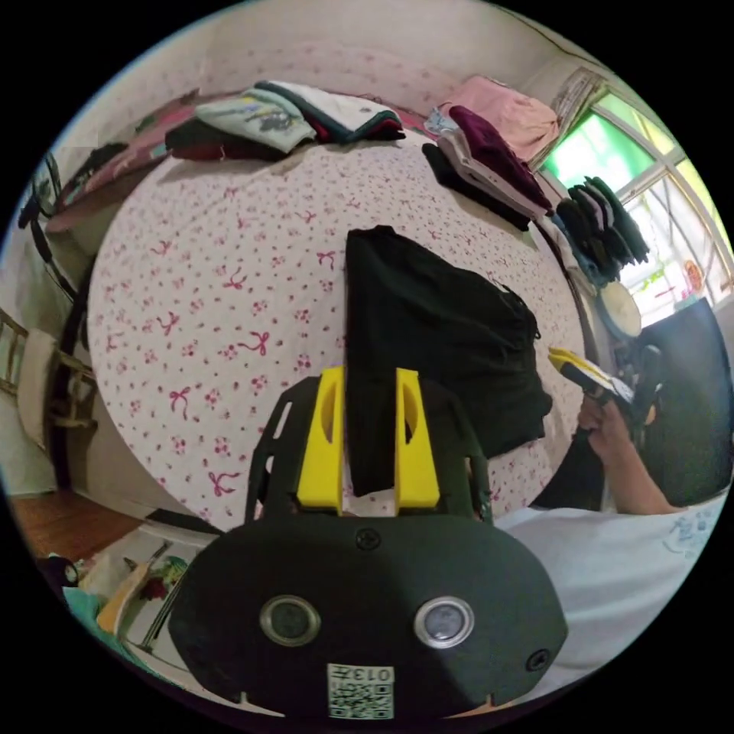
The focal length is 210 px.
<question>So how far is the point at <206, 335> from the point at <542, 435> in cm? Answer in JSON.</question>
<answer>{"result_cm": 55.6}</answer>
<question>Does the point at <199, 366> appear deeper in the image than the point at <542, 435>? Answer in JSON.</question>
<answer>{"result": false}</answer>
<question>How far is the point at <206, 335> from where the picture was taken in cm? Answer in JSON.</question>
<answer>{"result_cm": 21.1}</answer>
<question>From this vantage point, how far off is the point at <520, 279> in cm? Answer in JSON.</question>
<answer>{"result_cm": 46.0}</answer>
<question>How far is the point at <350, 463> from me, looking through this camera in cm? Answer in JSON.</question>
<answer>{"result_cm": 21.6}</answer>
